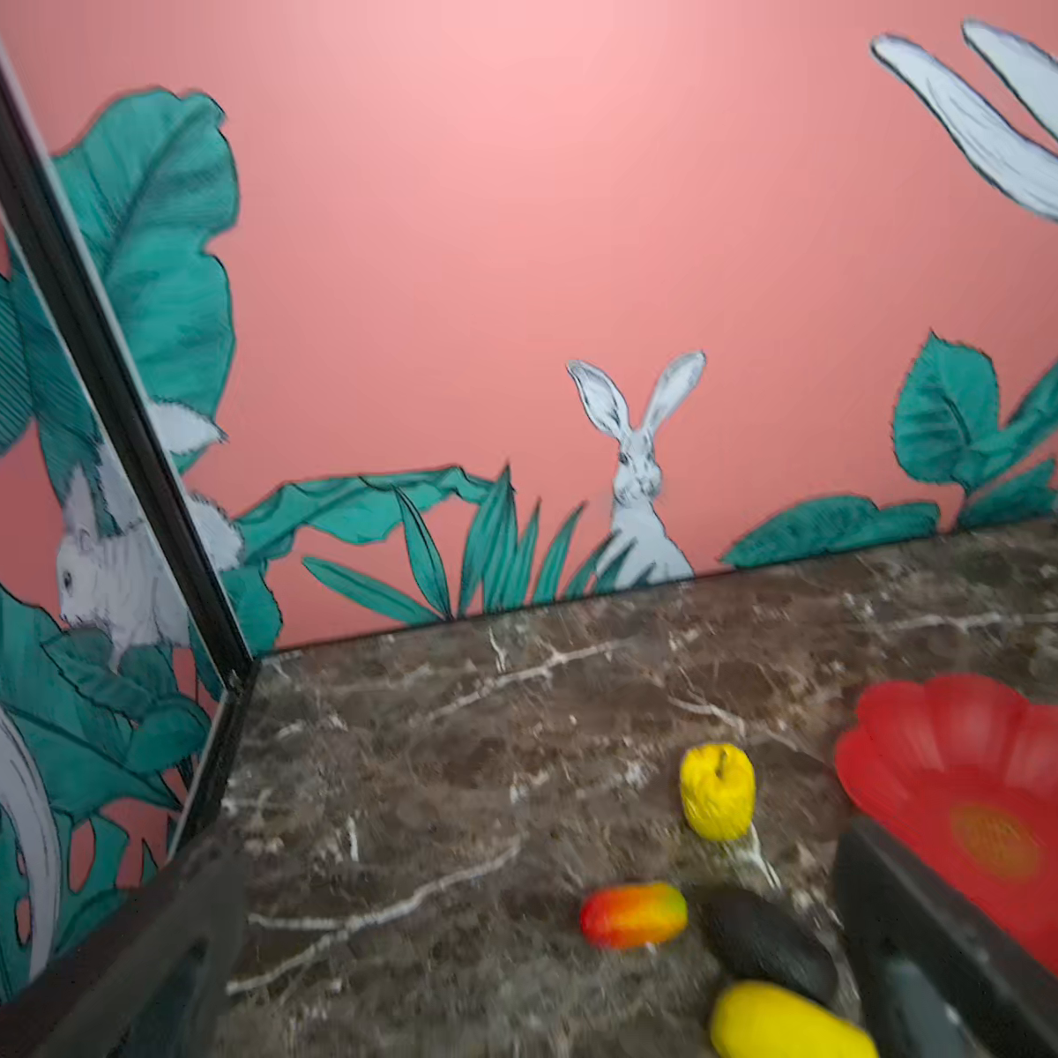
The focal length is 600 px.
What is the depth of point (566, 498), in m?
0.74
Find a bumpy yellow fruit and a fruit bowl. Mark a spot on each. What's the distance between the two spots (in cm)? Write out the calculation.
Bumpy yellow fruit: pixel (716, 777), depth ≈ 49.4 cm
Fruit bowl: pixel (1022, 799), depth ≈ 51.8 cm
Difference in the image plane ≈ 27.6 cm
Depth difference = 51.8 - 49.4 = 2.4 cm
Distance = √(difference in the image plane² + depth difference²) = √(27.6² + 2.4²) = 27.7 cm
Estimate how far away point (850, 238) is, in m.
0.64
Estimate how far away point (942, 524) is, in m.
0.86
